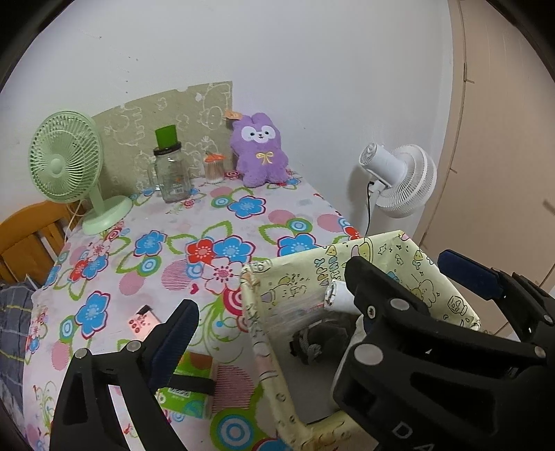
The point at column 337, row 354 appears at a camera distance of 16.8 centimeters.
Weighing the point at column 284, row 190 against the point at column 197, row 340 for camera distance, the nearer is the point at column 197, row 340.
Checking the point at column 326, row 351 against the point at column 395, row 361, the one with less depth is the point at column 395, row 361.
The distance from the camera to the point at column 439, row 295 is 17.3 centimeters.
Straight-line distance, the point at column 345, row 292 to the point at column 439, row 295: 10.6 centimeters.
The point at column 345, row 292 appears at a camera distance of 19.5 centimeters.
